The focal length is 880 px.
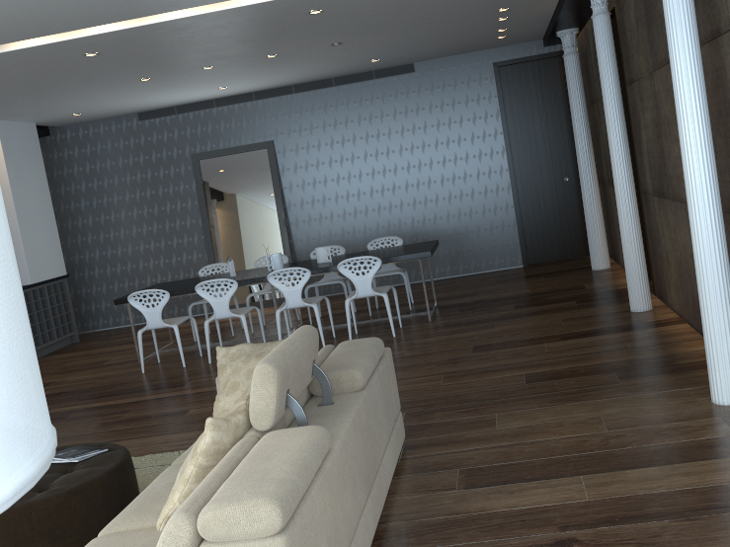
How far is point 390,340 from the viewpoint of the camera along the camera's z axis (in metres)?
8.37

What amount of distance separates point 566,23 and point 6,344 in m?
9.76

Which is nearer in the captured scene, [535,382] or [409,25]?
[535,382]

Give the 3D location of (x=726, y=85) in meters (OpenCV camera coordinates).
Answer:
(1.99, -1.04, 4.72)

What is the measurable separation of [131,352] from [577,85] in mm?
6125

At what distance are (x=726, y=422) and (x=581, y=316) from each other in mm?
3438

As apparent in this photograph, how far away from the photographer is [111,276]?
42.4 feet

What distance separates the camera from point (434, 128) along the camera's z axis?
39.3 ft

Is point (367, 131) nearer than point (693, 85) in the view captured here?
No

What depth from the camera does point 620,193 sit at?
24.8 feet

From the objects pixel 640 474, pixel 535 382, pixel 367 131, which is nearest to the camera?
pixel 640 474

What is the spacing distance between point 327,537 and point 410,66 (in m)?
9.72

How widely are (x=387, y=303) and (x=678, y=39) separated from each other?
444 cm

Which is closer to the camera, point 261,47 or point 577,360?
point 577,360

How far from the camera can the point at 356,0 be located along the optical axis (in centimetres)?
716

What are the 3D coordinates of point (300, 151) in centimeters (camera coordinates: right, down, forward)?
(-89, -171, 1229)

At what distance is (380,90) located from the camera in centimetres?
1202

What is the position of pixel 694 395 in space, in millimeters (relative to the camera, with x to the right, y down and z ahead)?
(1923, 711, 5028)

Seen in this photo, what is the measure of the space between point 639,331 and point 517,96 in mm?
5721

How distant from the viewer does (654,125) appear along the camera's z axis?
6.98 metres

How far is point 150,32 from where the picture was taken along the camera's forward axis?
23.4ft

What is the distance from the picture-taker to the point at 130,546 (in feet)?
10.5

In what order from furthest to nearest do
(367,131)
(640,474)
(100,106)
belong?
(367,131) > (100,106) > (640,474)
